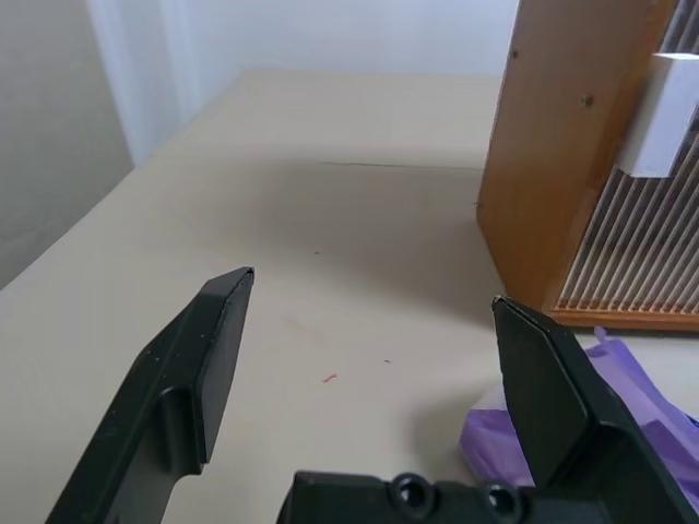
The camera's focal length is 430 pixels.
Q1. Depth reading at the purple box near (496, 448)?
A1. approximately 150 millimeters

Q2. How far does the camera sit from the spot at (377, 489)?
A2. approximately 60 millimeters

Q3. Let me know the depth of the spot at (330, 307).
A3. approximately 258 millimeters

